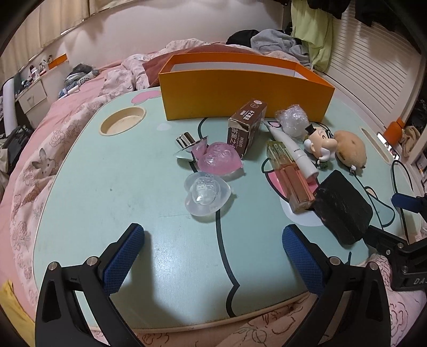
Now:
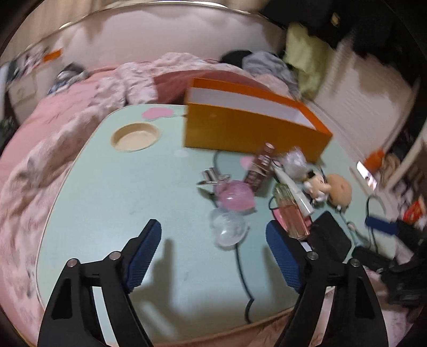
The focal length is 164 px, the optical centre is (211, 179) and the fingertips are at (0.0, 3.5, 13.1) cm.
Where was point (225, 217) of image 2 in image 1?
[201, 182]
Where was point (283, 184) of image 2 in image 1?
[277, 141]
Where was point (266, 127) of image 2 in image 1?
[254, 86]
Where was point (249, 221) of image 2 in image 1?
[235, 186]
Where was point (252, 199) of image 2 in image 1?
[238, 160]
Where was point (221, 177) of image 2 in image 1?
[197, 140]
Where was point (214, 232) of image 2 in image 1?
[191, 201]
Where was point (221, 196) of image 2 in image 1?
[200, 161]
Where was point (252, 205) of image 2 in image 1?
[237, 167]
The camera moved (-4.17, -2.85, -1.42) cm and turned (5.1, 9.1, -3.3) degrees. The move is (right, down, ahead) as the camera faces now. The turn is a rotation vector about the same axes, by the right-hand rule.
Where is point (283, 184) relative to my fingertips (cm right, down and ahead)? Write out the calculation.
Same point in image 1: (277, 141)
Lens distortion: small
Corrected for the turn = (277, 141) rotated by (-5.1, -9.1, 3.3) degrees = (249, 160)
Shift in x = 249 − 283 = -34 px
Pixels from centre = 249 − 211 = 38 px
Depth = (focal length × move right − pixels from centre × move ahead) / shift = (164 × (-4.17) − 38 × (-1.42)) / (-34) = (-683.88 − (-53.96)) / (-34) = -629.92 / (-34) = 18.5 cm
Right of the camera ≈ 8.6 cm
Down from the camera ≈ 0.6 cm
From the fingertips = (right, down, depth) − fingertips = (8.6, 0.6, 18.5) − (0.0, 3.5, 13.1) = (8.6, -2.9, 5.4) cm
Is that point where the fingertips would close? no
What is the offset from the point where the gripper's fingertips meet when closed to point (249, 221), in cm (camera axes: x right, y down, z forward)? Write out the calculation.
Same point in image 1: (235, 186)
Lens distortion: small
Corrected for the turn = (235, 186) rotated by (-5.1, -9.1, 3.3) degrees = (208, 201)
Shift in x = 208 − 249 = -41 px
Pixels from centre = 208 − 211 = -3 px
Depth = (focal length × move right − pixels from centre × move ahead) / shift = (164 × (-4.17) − (-3) × (-1.42)) / (-41) = (-683.88 − 4.26) / (-41) = -688.14 / (-41) = 16.8 cm
Right of the camera ≈ 4.1 cm
Down from the camera ≈ 4.6 cm
From the fingertips = (right, down, depth) − fingertips = (4.1, 4.6, 16.8) − (0.0, 3.5, 13.1) = (4.1, 1.1, 3.7) cm
Is that point where the fingertips would close? no
